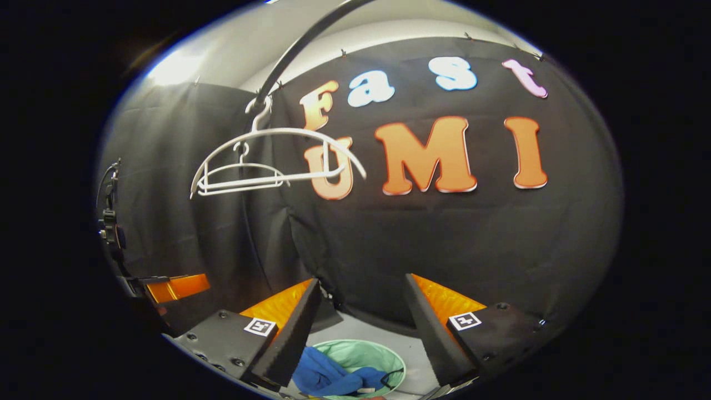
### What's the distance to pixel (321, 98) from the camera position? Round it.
Around 81 cm.

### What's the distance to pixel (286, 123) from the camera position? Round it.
Around 95 cm.

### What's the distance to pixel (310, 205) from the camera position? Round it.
Around 98 cm.

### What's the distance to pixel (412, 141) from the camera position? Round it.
Around 62 cm.

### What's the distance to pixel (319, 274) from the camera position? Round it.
Around 105 cm.

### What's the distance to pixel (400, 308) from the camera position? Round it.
Around 76 cm.

